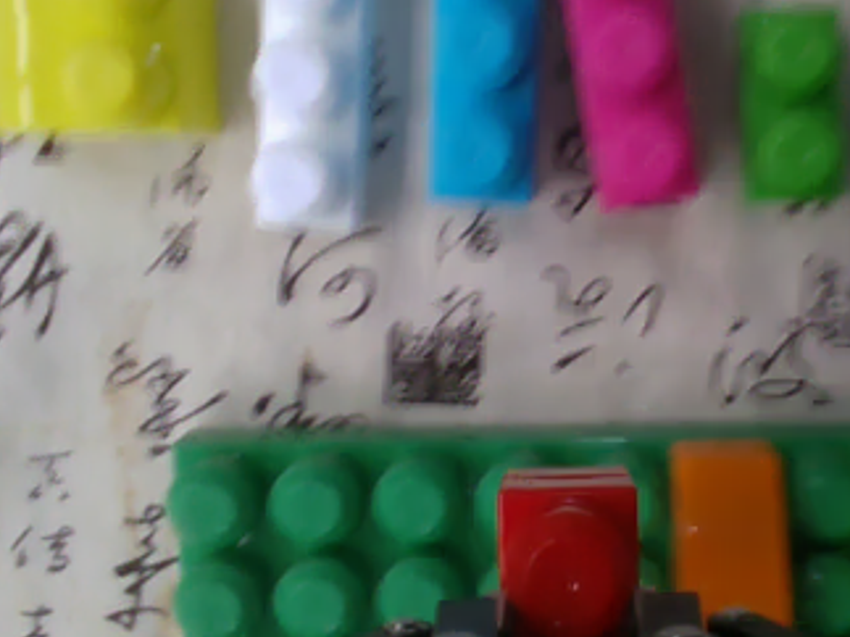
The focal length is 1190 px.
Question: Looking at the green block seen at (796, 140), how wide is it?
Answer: 1.2 inches

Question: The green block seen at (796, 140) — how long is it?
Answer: 2.2 inches

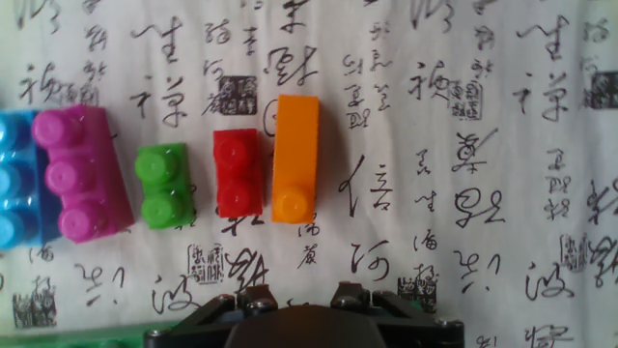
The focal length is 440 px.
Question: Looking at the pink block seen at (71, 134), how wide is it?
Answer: 2.2 inches

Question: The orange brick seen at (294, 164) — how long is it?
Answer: 3.8 inches

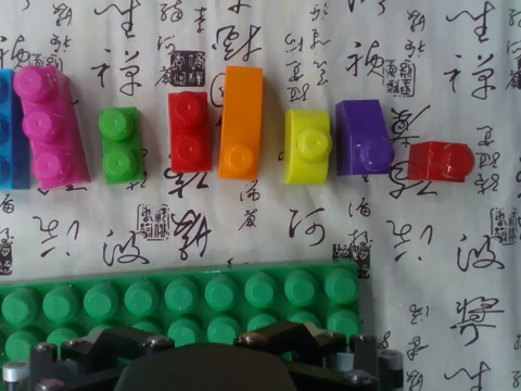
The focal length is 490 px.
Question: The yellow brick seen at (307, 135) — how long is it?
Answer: 2.3 inches

